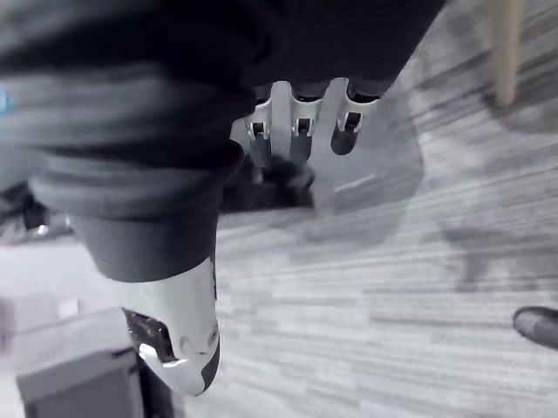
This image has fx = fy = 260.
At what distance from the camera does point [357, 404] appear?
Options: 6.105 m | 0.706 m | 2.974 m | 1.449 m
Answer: 0.706 m
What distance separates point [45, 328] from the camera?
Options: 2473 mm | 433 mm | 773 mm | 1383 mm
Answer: 1383 mm
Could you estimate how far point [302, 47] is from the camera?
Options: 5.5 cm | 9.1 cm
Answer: 5.5 cm
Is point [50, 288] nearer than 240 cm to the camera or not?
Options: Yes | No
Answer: Yes
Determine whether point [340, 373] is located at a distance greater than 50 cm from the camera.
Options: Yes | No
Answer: Yes
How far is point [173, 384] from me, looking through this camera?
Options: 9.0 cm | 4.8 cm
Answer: 9.0 cm
